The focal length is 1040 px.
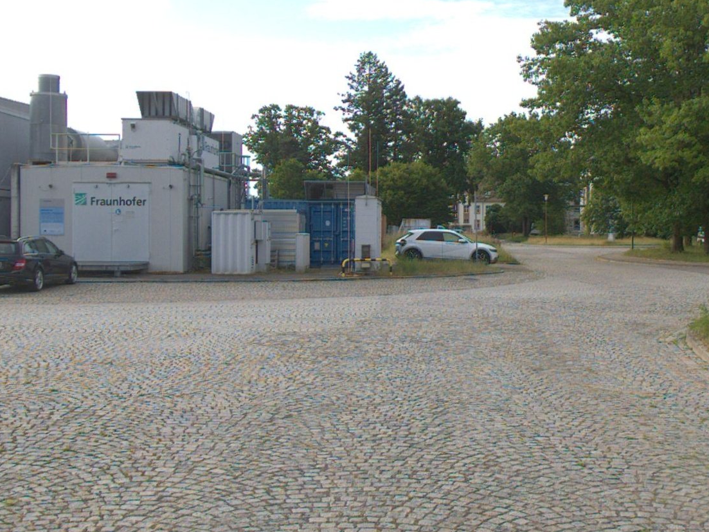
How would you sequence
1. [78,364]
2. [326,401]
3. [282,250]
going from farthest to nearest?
[282,250] → [78,364] → [326,401]

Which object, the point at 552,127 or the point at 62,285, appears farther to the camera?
the point at 552,127

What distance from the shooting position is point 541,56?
62828 millimetres

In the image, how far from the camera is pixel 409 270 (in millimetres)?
37515

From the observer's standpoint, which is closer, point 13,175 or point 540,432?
point 540,432

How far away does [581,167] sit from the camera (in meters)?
60.3

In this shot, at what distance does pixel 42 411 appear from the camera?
8.99 metres

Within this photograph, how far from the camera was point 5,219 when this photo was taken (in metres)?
37.4

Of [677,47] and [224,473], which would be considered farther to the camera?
[677,47]

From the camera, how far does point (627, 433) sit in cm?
824

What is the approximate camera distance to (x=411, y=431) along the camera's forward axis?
27.4 feet

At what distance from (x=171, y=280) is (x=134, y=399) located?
957 inches

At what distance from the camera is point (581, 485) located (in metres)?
6.55

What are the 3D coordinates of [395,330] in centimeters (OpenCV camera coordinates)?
(67, 101, 1692)

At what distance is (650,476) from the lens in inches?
262

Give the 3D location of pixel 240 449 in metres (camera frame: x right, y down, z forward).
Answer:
(-0.82, 1.27, 7.66)

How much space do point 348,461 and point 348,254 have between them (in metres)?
34.3

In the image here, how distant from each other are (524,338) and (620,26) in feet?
147

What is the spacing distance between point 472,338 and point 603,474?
9283 millimetres

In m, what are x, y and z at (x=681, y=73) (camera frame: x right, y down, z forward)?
(18.04, -10.15, 56.11)

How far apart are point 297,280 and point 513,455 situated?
27535 millimetres

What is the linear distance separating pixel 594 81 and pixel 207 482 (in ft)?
164

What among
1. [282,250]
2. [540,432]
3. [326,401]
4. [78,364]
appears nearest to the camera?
[540,432]
